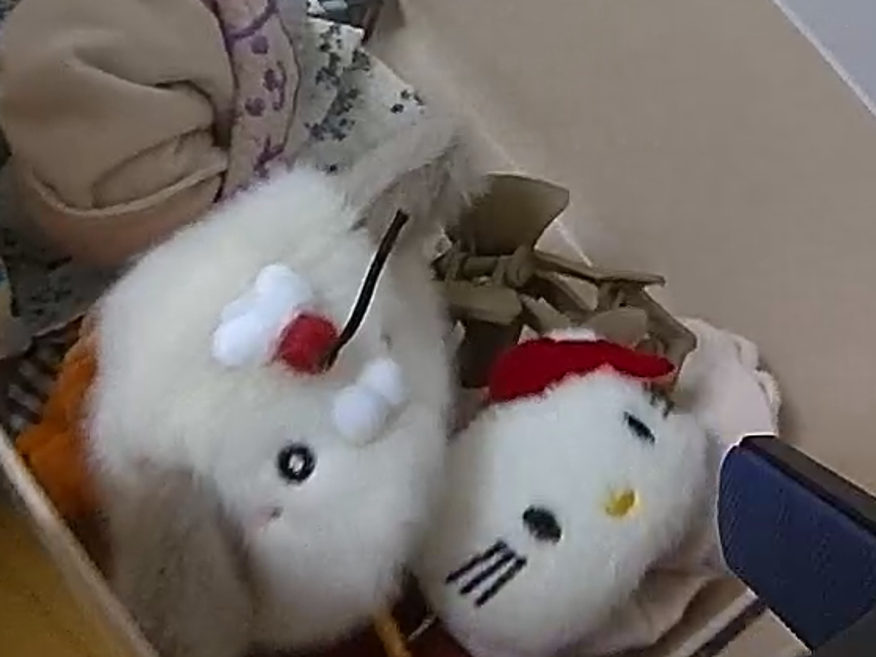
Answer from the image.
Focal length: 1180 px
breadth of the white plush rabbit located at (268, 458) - 65 mm
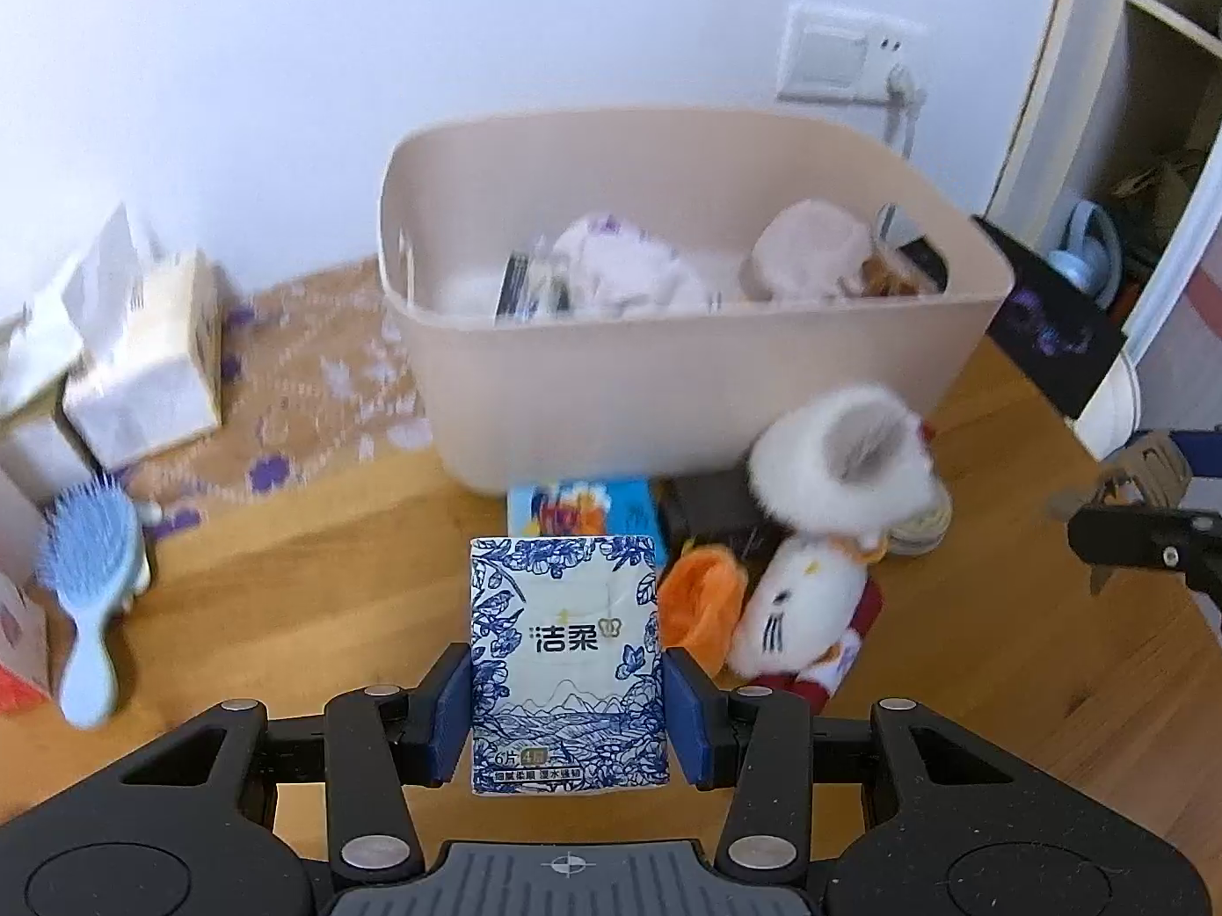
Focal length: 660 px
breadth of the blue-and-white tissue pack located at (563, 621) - 40 mm
